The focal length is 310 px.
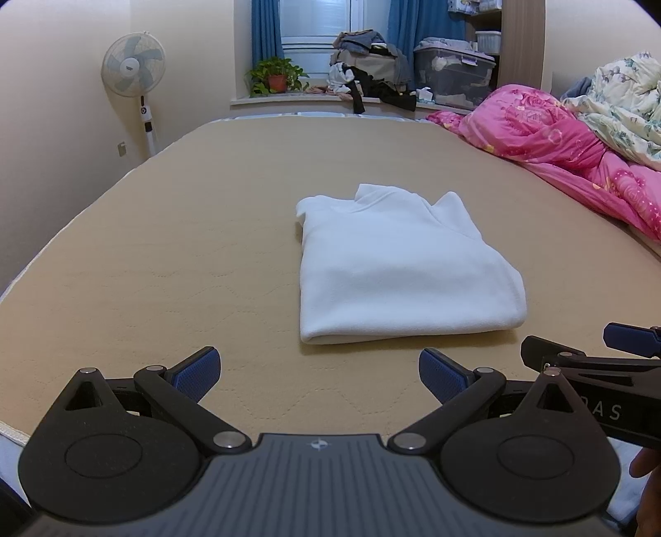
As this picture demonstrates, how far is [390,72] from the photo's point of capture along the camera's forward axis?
187.0 cm

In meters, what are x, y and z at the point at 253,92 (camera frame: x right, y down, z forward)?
(-0.534, -1.390, 1.981)

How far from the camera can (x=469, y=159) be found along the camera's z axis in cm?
88.5

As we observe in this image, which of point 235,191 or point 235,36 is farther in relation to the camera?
point 235,36

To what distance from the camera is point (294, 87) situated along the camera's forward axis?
2.054m

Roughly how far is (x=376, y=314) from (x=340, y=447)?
22.5 centimetres

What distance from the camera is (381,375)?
0.875 feet

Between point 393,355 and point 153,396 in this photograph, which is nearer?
point 153,396

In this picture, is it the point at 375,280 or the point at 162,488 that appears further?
the point at 375,280

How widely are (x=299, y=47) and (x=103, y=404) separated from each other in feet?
9.151

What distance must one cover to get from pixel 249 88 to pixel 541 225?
2223 mm

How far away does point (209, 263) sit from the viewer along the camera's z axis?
0.398 metres

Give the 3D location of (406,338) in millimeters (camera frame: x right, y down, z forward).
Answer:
(83, 63, 295)

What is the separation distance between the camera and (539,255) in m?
0.442

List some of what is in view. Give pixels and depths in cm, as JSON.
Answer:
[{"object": "tan mattress", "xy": [165, 248], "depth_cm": 42.9}, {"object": "folded white garment", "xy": [403, 264], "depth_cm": 30.7}]

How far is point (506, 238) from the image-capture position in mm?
481

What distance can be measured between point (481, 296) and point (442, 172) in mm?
555

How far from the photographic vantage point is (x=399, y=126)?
4.058ft
